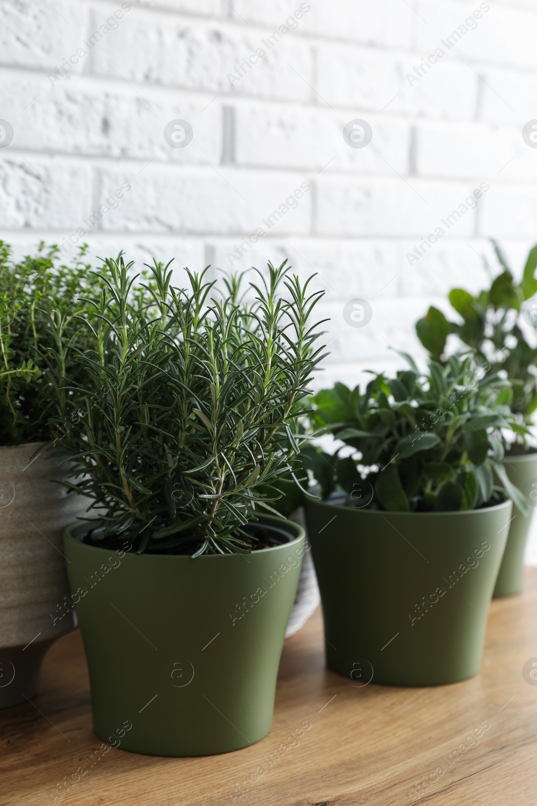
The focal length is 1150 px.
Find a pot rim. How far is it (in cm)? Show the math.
Position in the image: (189, 558)
Opposite edges: (63, 538), (305, 536)
Span in the image = √((305 − 63)² + (538 − 536)²) = 242 px
Actual span ≈ 14.0 cm
Depth = focal length × actual span ÷ span in the image = 1150 × 14.0 ÷ 242 = 66.5 cm
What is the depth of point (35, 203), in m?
0.841
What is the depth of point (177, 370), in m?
0.643
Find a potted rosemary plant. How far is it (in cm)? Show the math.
Position in the image: (187, 508)
Opposite edges: (175, 754), (199, 275)
Span in the image = √((199 − 175)² + (754 − 275)²) = 480 px
Actual span ≈ 26.9 cm
Depth = focal length × actual span ÷ span in the image = 1150 × 26.9 ÷ 480 = 64.4 cm
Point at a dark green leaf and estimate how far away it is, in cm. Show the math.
Position in the image: (434, 332)
Opposite edges: (431, 305), (435, 360)
Span in the image = √((435 − 431)² + (360 − 305)²) = 55 px
Actual span ≈ 4.3 cm
Depth = focal length × actual span ÷ span in the image = 1150 × 4.3 ÷ 55 = 89.9 cm
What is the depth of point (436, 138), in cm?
110.6
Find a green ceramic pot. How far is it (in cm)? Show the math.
Position in the image: (184, 641)
Opposite edges: (92, 688), (298, 579)
Span in the image = √((298 − 92)² + (688 − 579)²) = 233 px
Actual span ≈ 13.1 cm
Depth = focal length × actual span ÷ span in the image = 1150 × 13.1 ÷ 233 = 64.7 cm
